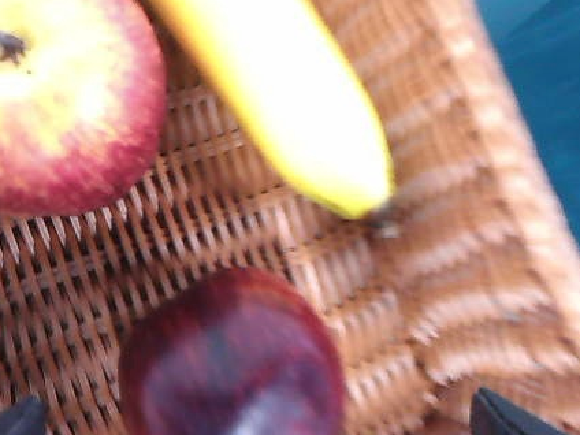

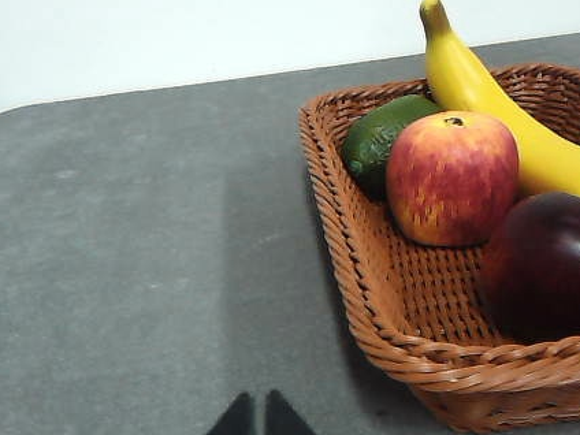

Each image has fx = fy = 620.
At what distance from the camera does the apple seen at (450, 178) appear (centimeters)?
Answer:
32.1 cm
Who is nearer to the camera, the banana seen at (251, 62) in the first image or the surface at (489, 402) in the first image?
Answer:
The surface at (489, 402) in the first image
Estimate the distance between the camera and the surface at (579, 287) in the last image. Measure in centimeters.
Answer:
24.8 cm
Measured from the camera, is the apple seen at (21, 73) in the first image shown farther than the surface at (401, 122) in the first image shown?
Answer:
No
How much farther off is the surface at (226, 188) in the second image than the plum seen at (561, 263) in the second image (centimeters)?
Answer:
22.1 cm
